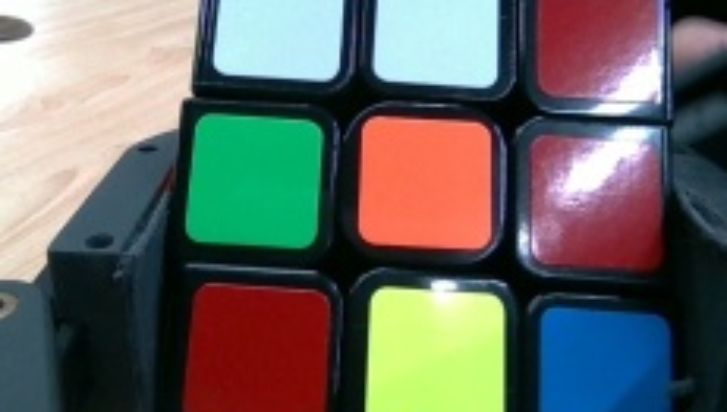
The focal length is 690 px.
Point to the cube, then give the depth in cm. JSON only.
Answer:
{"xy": [429, 215], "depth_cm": 8.4}

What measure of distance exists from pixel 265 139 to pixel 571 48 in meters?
0.041

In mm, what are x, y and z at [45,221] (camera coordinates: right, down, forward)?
(-137, 7, 289)

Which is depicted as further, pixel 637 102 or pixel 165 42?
pixel 165 42

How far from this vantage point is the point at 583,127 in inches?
3.38

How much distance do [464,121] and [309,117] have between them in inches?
0.76

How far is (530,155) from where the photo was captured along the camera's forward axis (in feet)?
0.280

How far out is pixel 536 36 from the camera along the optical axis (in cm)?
8.7

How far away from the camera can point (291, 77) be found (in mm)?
86

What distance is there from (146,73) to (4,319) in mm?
382

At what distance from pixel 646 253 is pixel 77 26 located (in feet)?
1.509

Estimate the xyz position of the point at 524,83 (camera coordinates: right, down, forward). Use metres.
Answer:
(0.020, -0.016, 0.087)

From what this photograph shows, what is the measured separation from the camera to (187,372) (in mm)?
81

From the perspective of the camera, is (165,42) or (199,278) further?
(165,42)

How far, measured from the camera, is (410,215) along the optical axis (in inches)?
3.30

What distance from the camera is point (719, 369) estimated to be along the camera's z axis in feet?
0.242

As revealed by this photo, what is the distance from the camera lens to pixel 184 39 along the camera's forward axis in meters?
0.477

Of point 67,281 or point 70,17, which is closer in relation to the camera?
point 67,281
